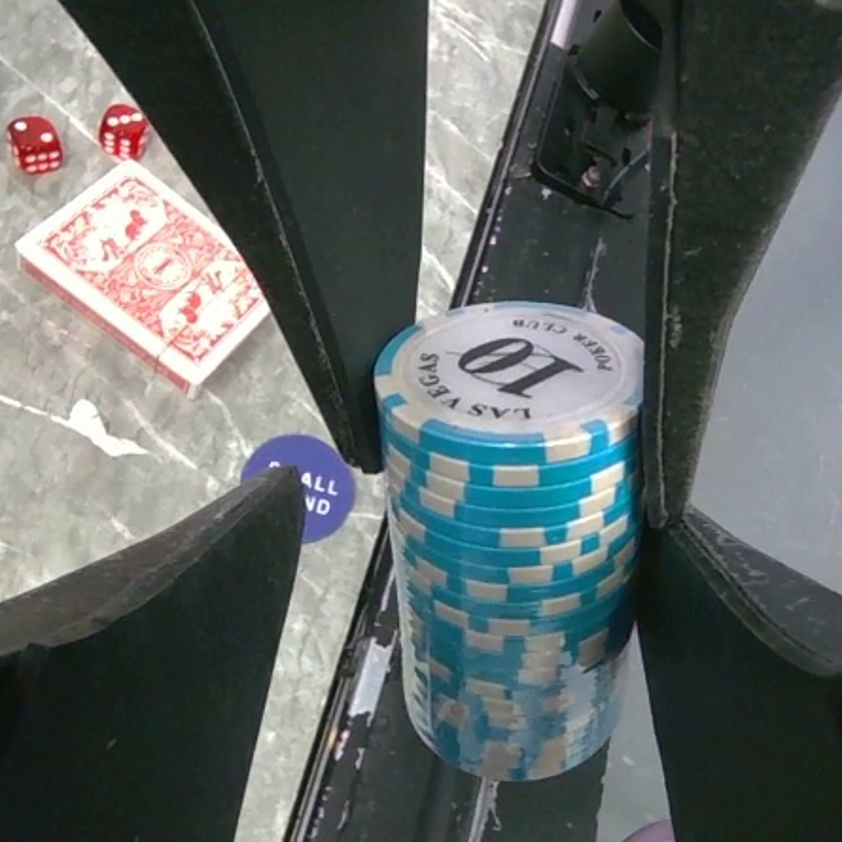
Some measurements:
To line up with the red-backed card deck, the gripper must shift left.
Along where the gripper points, the separation between its tips and the red-backed card deck is 0.176 m.
